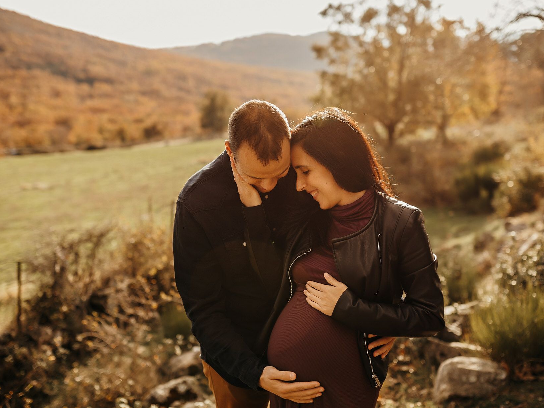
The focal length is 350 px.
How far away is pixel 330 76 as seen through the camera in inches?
781

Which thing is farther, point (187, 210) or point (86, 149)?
point (86, 149)

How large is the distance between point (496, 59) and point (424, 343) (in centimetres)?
548

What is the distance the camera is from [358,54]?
1879cm

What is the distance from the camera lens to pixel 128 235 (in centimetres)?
608

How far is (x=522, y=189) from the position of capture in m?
8.49

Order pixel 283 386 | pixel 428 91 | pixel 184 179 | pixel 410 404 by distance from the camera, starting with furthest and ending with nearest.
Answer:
pixel 428 91, pixel 184 179, pixel 410 404, pixel 283 386

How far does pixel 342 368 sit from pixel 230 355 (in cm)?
53

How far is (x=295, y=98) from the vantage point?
80061 mm

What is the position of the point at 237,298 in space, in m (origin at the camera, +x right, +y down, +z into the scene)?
(-0.19, 0.51, 1.86)

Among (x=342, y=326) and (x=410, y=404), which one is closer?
(x=342, y=326)

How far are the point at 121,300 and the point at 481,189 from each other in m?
10.1

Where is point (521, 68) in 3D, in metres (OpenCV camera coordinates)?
(4.68, -2.54, 6.59)

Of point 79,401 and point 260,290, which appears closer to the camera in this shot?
point 260,290

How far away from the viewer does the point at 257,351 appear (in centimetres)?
185

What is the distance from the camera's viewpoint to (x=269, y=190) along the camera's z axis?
171 centimetres

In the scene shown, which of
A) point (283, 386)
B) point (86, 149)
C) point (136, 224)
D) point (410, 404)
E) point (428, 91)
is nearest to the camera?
point (283, 386)

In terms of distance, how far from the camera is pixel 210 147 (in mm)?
22867

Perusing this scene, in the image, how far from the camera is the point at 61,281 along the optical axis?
530 centimetres

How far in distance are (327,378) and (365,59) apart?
19.3m

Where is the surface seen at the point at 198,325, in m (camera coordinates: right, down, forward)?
(-0.37, 0.61, 1.72)

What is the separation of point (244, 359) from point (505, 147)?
16300 mm

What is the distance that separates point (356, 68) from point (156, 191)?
13.1 metres
